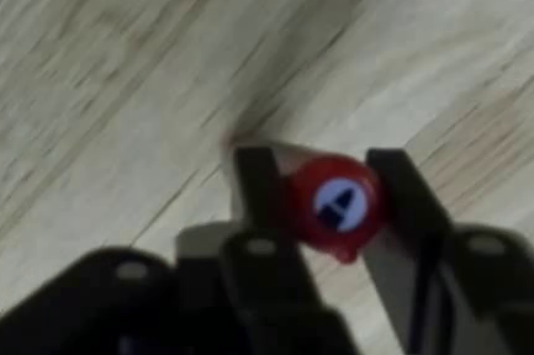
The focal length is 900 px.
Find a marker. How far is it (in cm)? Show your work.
Pixel: (339, 205)
Edges: (331, 155), (342, 261)
Apparent size = √((342 - 331)² + (261 - 155)²) = 107 px
Actual size ≈ 1.9 cm
Depth = focal length · actual size / apparent size = 900 · 1.9 / 107 = 16.0 cm
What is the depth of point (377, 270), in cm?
16.2
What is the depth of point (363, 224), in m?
0.156
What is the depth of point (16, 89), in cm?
25.1
